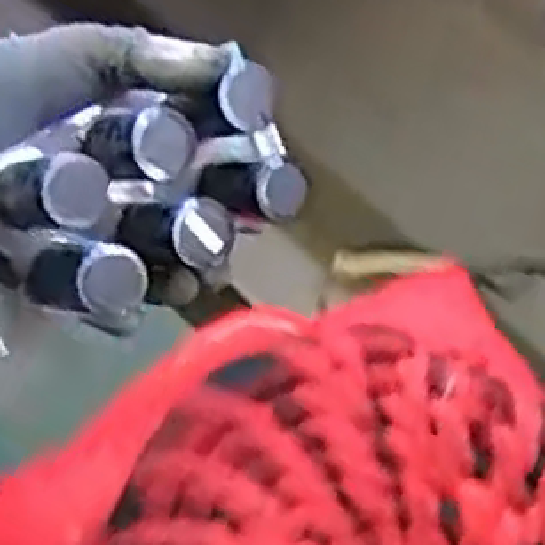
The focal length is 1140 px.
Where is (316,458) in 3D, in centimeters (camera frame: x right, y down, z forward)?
(2.5, 10.4, 63.4)

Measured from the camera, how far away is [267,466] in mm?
627

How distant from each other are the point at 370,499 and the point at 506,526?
3.02 inches

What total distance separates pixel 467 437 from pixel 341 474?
74mm

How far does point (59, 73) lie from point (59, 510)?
28.5 centimetres

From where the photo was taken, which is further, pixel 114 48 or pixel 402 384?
pixel 402 384

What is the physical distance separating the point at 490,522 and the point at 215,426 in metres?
0.16

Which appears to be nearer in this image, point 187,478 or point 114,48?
point 114,48

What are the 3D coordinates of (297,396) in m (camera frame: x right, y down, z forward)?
(0.014, 0.070, 0.641)

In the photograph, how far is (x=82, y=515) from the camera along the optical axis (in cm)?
65.3

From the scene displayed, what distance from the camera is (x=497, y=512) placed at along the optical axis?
24.89 inches

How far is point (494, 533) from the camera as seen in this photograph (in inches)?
24.75

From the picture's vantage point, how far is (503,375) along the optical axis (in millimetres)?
676

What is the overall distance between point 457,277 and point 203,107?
0.996 ft

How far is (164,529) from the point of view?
600 millimetres

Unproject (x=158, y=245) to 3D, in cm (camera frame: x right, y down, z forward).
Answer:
(-4.7, -1.1, 47.1)

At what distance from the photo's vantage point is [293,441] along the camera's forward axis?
63.3 cm

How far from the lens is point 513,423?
0.65 metres

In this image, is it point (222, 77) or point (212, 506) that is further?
point (212, 506)

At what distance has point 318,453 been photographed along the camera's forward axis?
2.085ft
